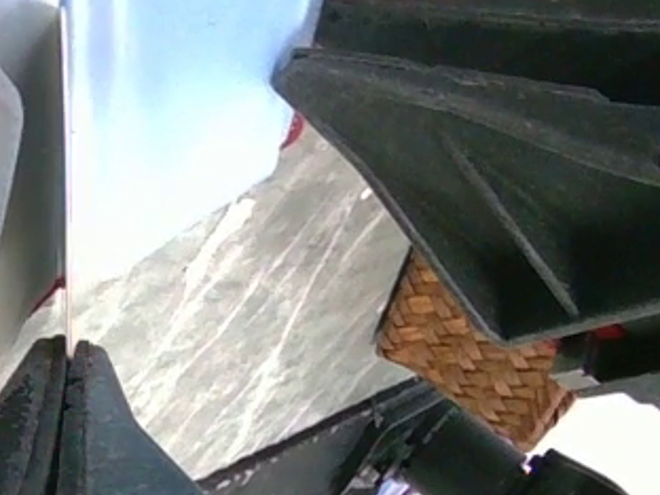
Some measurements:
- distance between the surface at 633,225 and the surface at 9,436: 13.7 cm
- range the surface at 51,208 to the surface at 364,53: 7.4 cm
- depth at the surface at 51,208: 16.2 cm
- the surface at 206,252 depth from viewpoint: 25.5 cm
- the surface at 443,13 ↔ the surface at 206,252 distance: 9.2 cm
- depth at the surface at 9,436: 9.5 cm
